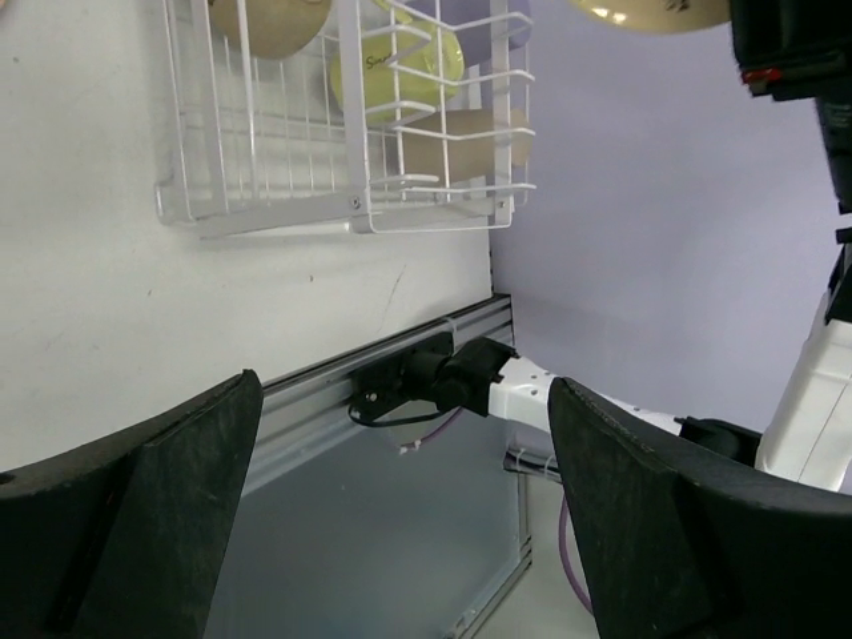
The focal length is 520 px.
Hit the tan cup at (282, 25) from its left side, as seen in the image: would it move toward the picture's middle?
yes
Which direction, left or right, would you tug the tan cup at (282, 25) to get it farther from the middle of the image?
left
